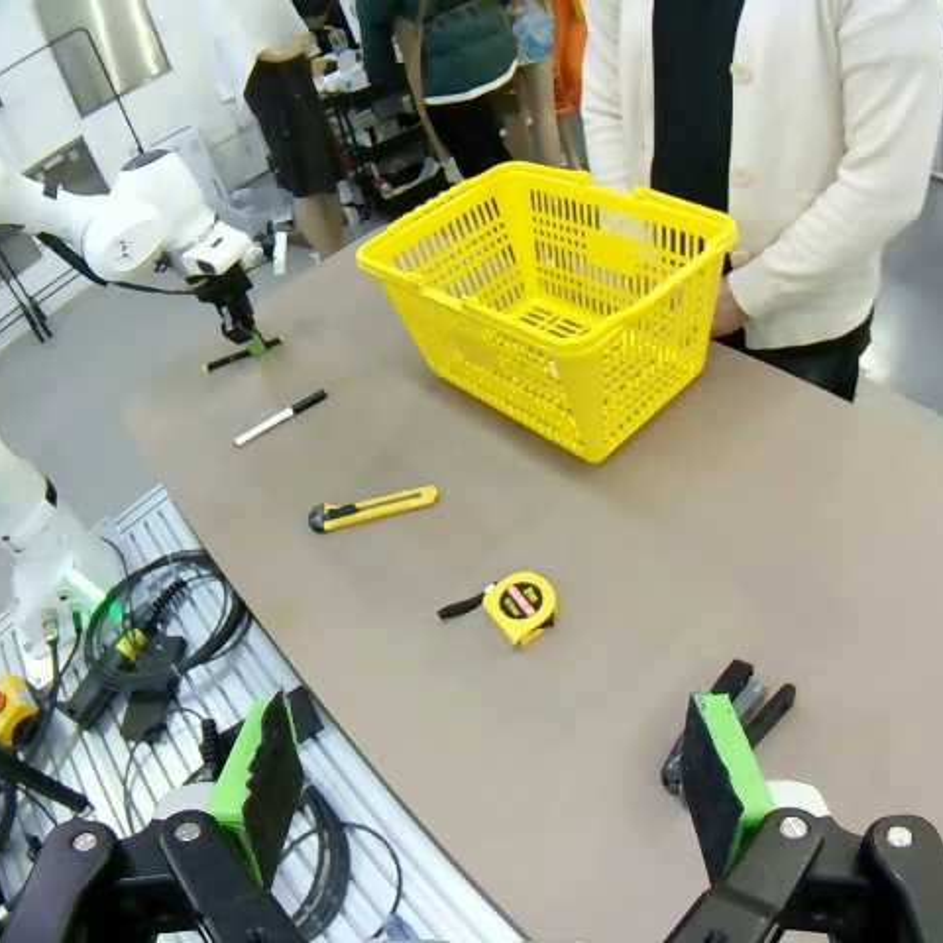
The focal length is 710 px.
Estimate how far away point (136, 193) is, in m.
0.773
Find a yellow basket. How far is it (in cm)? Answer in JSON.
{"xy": [553, 293], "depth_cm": 91.1}
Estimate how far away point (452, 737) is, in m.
0.564
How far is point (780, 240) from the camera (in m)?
0.704
